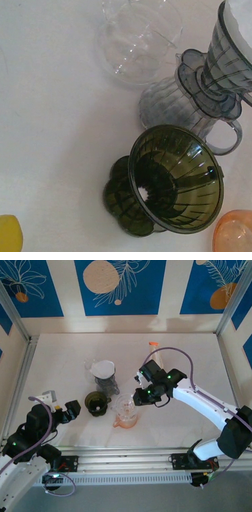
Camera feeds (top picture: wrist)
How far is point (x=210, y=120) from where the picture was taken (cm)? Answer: 29.2 centimetres
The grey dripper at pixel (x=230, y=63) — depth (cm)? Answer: 22.7 centimetres
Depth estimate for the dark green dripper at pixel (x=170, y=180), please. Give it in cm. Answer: 30.0 centimetres
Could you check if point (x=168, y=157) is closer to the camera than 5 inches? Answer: no
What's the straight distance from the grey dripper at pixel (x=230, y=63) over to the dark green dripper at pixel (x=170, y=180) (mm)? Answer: 145 millimetres
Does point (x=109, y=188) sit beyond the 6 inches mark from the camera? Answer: yes
